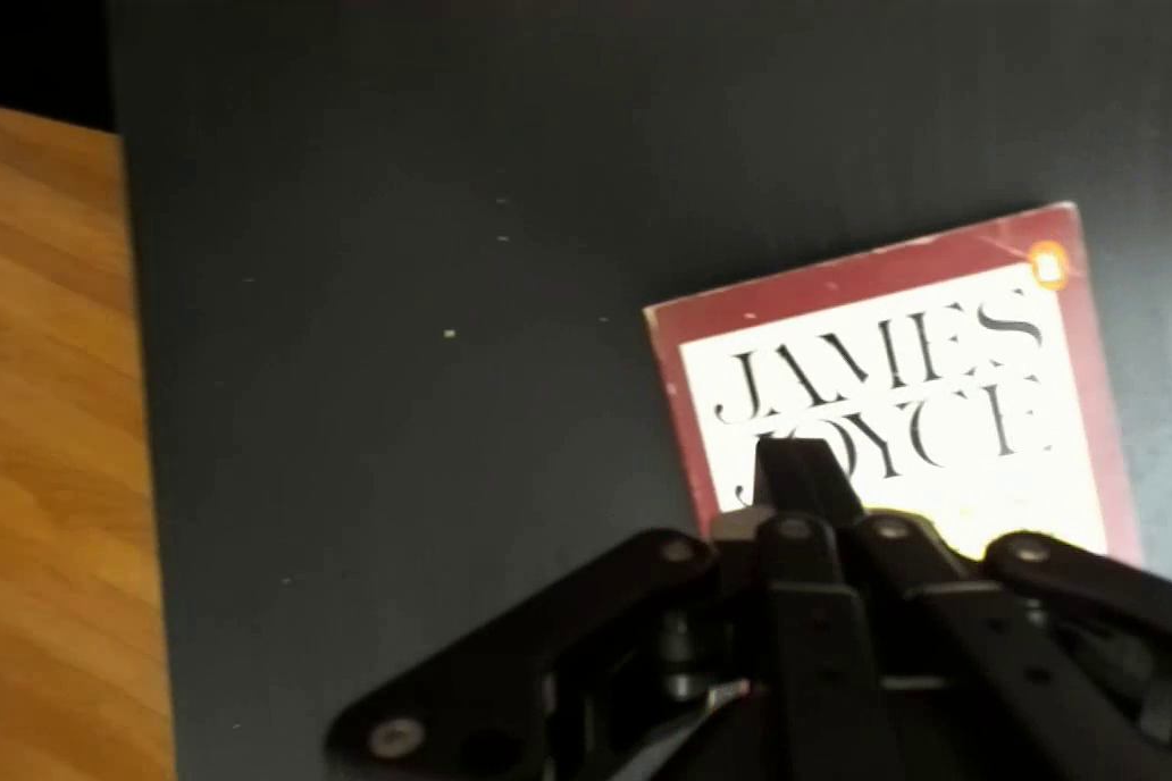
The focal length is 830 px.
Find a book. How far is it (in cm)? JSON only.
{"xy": [907, 350], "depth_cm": 21.8}
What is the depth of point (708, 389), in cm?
22.8
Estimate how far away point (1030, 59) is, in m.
0.205
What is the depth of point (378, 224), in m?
0.242
